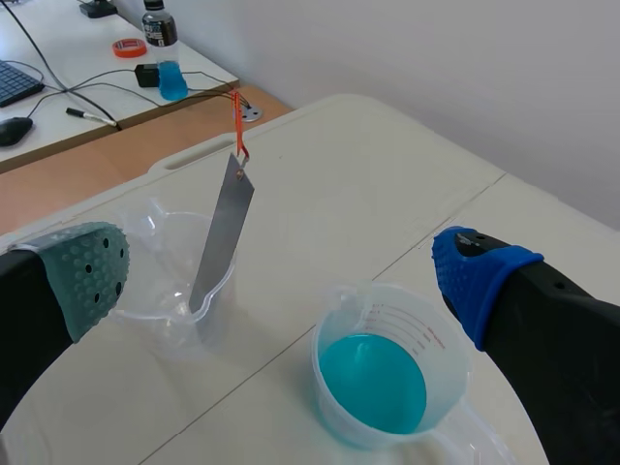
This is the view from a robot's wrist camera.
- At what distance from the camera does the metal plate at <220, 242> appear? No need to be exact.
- ~10 in.
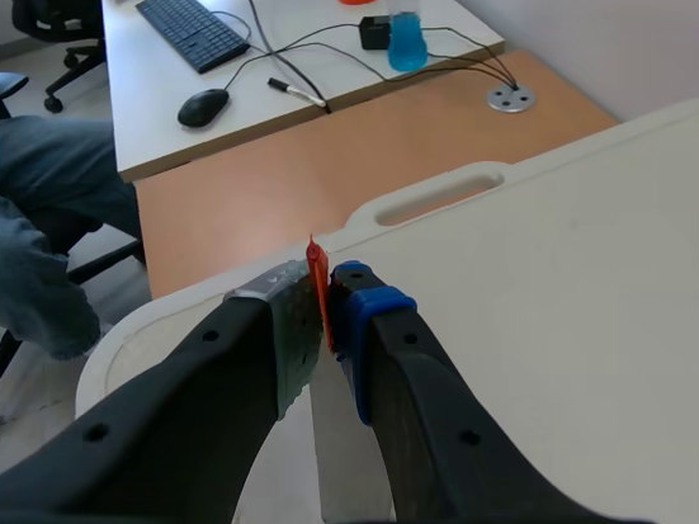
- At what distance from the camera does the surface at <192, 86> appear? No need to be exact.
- ~36 in.
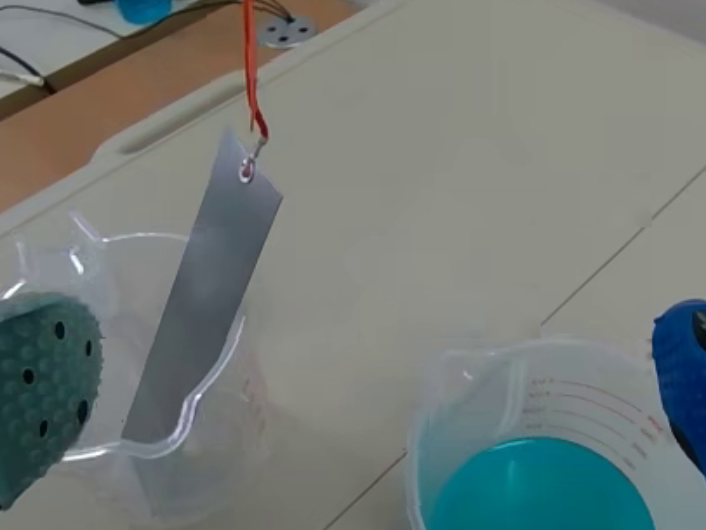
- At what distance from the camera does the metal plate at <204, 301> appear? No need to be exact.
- ~9 in.
